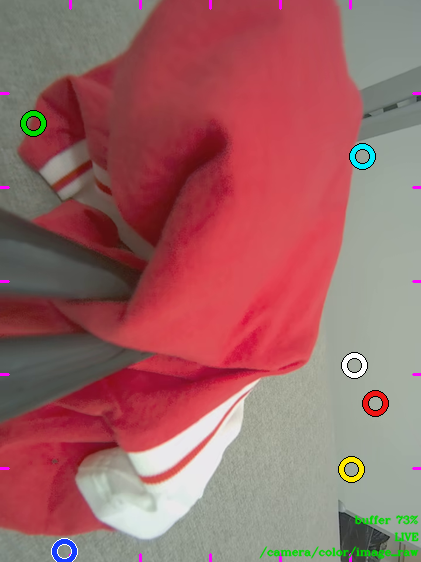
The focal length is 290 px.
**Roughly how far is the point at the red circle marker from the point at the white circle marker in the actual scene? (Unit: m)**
0.099

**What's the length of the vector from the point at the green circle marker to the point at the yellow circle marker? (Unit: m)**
0.965

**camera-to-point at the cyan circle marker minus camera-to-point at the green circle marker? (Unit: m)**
0.382

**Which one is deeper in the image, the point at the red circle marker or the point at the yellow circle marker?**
point at the yellow circle marker

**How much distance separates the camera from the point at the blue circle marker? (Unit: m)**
0.131

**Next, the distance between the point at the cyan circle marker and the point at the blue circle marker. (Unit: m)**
0.620

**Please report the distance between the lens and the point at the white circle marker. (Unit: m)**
0.639

